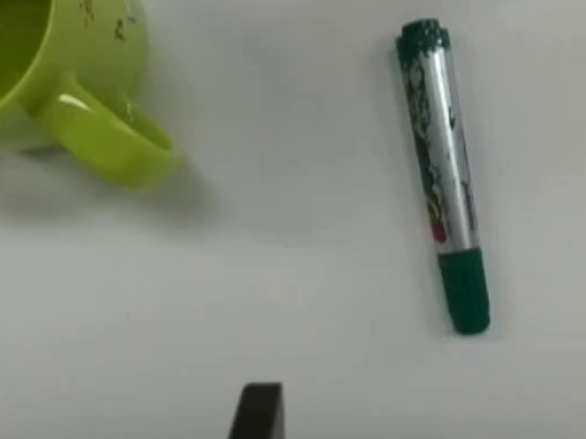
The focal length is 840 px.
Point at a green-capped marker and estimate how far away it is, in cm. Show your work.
Position in the image: (447, 175)
Endpoints: (419, 21), (467, 335)
Apparent span = √((467 - 419)² + (335 - 21)²) = 318 px
Physical span ≈ 11.8 cm
Distance from the camera = focal length · physical span / apparent span = 840 · 11.8 / 318 = 31.2 cm
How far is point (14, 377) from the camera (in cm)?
33.7
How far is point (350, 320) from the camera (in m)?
0.333
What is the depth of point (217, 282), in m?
0.330
